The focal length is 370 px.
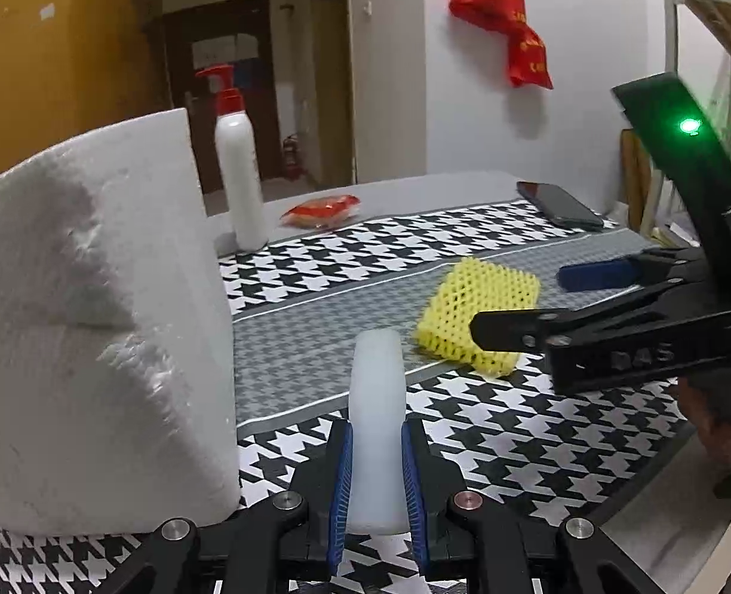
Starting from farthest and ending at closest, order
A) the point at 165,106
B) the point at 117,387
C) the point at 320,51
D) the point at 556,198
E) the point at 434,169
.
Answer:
the point at 165,106 > the point at 320,51 > the point at 434,169 > the point at 556,198 > the point at 117,387

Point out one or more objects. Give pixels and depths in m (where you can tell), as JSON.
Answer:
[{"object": "big white foam block", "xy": [63, 325], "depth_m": 0.071}, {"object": "white foam strip", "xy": [377, 391], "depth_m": 0.134}, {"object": "yellow net", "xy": [464, 295]}]

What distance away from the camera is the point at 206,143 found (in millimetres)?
3270

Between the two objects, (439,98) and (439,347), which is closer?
(439,347)

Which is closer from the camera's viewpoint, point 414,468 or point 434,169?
point 414,468

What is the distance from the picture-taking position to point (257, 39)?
2.891 m

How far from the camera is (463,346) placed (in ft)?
0.698

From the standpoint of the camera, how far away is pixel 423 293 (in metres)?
0.289

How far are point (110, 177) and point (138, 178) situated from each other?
2.5 cm

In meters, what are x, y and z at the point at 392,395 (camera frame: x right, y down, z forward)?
(0.010, 0.036, 0.131)

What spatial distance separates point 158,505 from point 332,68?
9.387 ft

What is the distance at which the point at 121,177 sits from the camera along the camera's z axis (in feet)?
0.286

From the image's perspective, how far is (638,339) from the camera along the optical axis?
91 millimetres

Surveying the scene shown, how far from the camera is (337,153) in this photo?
8.887ft

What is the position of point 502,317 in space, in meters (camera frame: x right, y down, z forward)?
(0.059, 0.008, 0.152)

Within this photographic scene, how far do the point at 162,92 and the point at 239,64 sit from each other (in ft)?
2.768

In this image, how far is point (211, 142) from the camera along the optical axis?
3.289 meters

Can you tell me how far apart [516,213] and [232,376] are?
0.396 m
